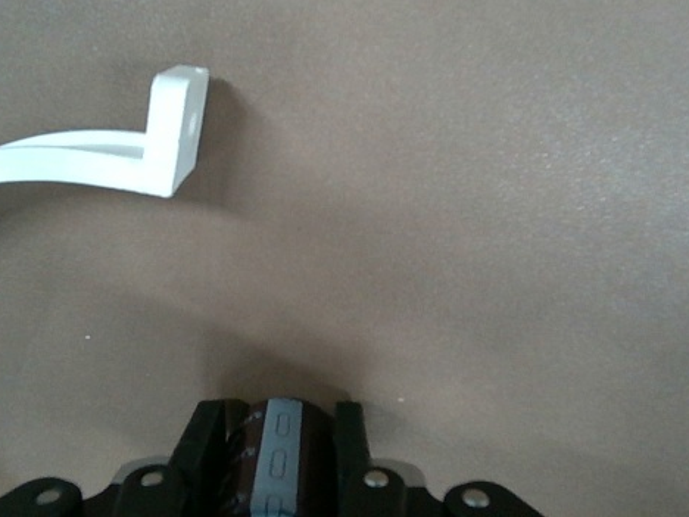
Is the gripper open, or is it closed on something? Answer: The gripper appears to be closed around an object held between its jaws.
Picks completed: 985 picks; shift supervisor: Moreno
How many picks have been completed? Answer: A total of 985 picks have been completed.
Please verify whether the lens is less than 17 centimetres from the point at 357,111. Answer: yes
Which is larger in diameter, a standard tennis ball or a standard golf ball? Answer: A standard tennis ball is larger in diameter than a standard golf ball.
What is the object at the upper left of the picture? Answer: It is a curved white part, apparently plastic, with a block-shaped end.
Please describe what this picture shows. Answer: The picture shows a black gripper at the bottom with a dark cylindrical capacitor bearing a pale stripe between its jaws, above a plain brown surface on which a curved white piece is visible at the upper left.
